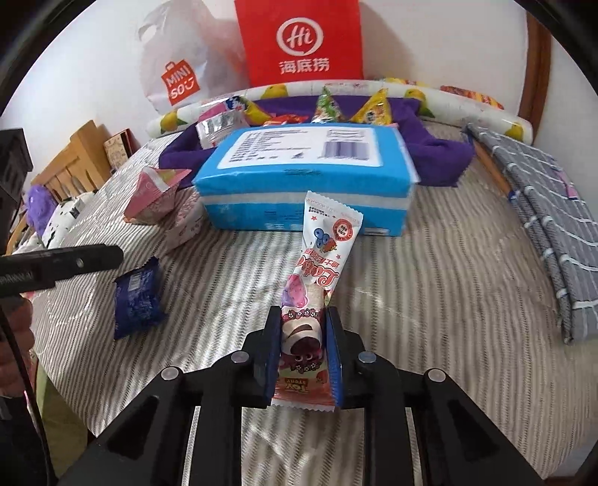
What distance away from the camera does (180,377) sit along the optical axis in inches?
2.49

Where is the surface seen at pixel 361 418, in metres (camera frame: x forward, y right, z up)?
(0.098, 0.032, -0.088)

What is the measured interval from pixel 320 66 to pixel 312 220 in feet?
1.261

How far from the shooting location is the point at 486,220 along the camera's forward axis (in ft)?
0.559

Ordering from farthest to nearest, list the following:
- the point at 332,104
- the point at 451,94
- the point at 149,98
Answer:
1. the point at 149,98
2. the point at 451,94
3. the point at 332,104

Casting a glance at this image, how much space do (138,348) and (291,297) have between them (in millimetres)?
128

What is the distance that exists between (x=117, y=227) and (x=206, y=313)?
0.206 m

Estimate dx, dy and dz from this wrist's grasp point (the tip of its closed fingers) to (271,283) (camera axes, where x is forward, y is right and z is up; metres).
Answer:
(0.025, -0.022, 0.016)

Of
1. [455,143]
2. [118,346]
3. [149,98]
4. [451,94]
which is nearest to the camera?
[118,346]

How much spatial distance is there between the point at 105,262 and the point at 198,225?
3.34 inches

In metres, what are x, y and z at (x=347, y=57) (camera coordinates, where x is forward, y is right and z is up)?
(0.300, 0.082, 0.357)

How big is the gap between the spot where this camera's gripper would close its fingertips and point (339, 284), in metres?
0.034

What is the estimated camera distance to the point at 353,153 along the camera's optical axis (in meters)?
0.142

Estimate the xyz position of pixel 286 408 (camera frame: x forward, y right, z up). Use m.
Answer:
(0.105, -0.009, -0.084)

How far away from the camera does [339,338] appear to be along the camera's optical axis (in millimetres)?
90

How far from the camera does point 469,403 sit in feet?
0.152

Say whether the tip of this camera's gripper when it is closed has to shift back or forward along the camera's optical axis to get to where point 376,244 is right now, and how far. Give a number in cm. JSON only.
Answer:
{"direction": "forward", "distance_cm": 3.6}

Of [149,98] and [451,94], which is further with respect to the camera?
[149,98]

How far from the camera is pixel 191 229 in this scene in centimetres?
17.5

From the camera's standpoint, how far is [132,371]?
0.118 meters

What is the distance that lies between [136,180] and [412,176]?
39.9 cm

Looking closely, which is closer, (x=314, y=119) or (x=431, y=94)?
(x=314, y=119)

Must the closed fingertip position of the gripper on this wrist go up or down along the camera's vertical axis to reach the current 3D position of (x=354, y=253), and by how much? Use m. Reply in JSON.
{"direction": "up", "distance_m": 0.037}

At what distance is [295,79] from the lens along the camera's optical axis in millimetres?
355

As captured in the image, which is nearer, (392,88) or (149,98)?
(392,88)

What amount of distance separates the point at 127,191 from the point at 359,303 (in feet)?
1.229

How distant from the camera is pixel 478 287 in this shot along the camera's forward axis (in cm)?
13.2
